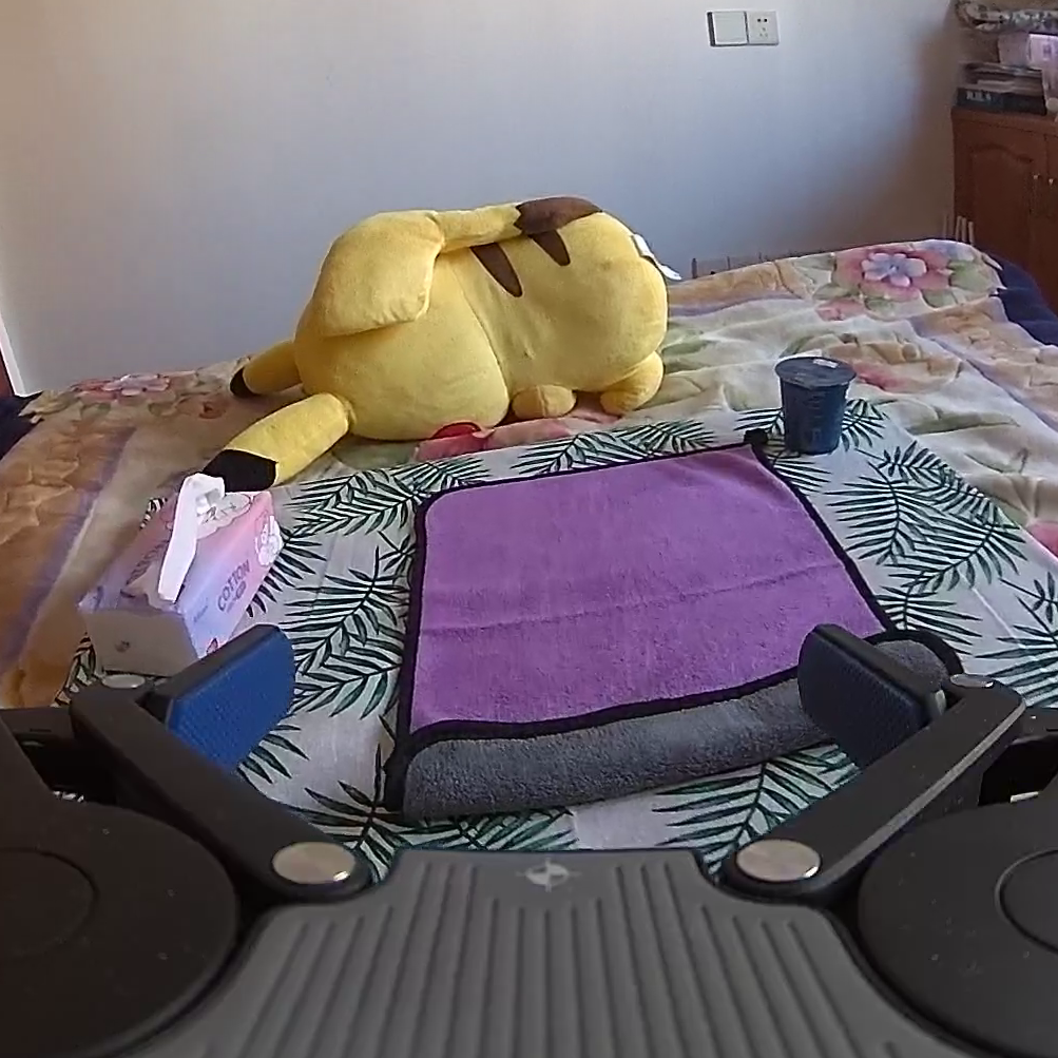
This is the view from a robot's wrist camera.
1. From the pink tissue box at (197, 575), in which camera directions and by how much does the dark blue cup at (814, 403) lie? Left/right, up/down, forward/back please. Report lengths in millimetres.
427mm to the right / 114mm up / 155mm forward
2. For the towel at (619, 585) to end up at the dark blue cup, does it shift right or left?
right
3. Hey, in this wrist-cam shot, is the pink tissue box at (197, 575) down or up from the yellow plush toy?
down
